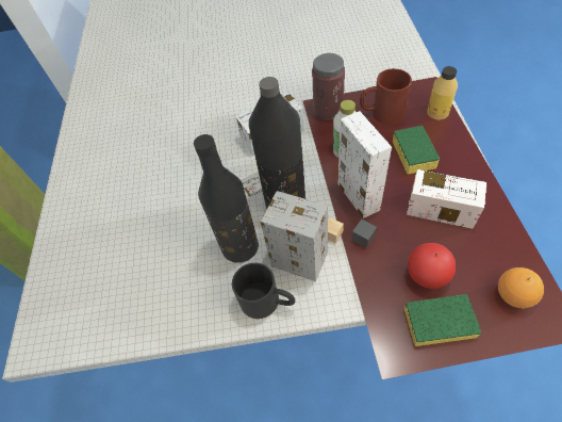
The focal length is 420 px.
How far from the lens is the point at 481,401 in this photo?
1.440 metres

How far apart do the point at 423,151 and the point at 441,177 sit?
0.363 feet

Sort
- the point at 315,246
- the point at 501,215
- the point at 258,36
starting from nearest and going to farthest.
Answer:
1. the point at 315,246
2. the point at 501,215
3. the point at 258,36

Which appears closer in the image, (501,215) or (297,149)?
(297,149)

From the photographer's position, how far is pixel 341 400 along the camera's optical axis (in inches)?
58.42

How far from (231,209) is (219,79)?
59.6 centimetres

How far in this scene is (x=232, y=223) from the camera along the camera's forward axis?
718 mm

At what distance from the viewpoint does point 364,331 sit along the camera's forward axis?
161.3 cm

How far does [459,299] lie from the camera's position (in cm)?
72.0

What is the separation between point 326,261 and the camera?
2.678 feet

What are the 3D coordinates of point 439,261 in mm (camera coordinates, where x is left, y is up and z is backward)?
(-269, -86, -713)

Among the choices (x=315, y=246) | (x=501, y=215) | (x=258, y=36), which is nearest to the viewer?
(x=315, y=246)

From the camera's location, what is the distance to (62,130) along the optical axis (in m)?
1.099

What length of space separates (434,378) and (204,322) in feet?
3.534

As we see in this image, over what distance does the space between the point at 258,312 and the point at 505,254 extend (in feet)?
1.560

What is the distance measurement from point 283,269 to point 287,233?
143 mm

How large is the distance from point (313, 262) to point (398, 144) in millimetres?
371

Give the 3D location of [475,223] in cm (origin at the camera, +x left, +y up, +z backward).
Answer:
(-37.5, -2.4, -80.9)

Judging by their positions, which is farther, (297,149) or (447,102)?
(447,102)

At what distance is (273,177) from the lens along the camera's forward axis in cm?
77.3

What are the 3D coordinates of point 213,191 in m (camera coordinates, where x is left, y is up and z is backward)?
(0.106, 0.031, -0.663)

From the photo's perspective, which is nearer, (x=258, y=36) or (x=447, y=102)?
(x=447, y=102)

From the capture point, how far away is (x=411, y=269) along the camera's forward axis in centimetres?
74.0
